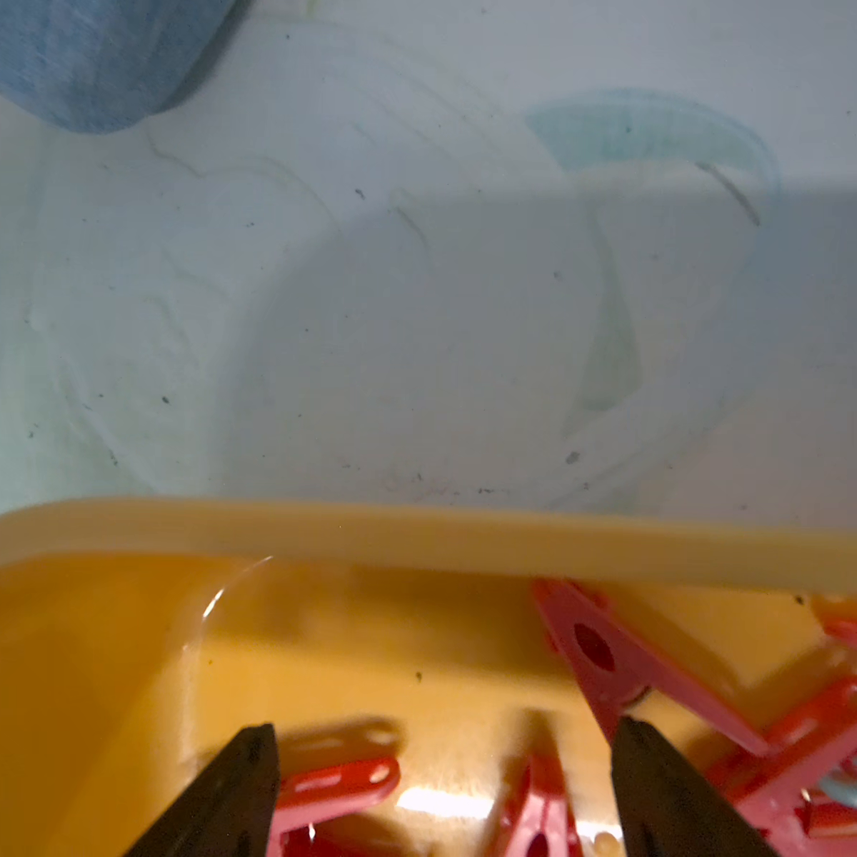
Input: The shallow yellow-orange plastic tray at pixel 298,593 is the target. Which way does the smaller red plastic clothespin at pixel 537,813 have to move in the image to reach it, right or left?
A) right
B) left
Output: B)
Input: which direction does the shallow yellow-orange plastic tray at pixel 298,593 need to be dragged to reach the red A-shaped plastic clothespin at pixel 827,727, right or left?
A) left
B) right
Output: B)
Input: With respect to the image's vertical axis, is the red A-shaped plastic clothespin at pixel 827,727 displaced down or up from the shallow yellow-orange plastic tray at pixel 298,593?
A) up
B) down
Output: B)
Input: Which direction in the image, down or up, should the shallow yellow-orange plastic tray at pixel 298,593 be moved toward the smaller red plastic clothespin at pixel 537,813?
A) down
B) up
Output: A)
